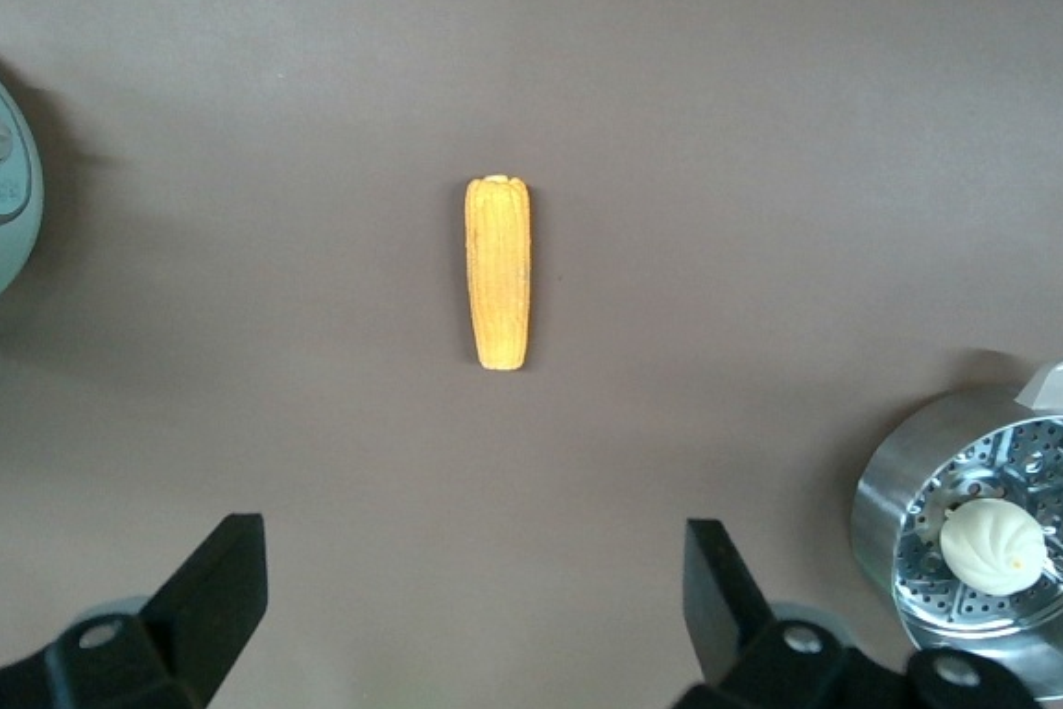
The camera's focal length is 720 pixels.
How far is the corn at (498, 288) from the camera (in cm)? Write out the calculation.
Real span ≈ 15.6 cm
Edge pixels: (496, 176), (501, 369)
Apparent span = √((501 − 496)² + (369 − 176)²) = 193 px
Distance = focal length × real span ÷ apparent span = 720 × 15.6 ÷ 193 = 58.2 cm
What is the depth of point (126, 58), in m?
0.572
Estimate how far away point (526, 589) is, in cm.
64.2
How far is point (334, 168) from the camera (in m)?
0.584
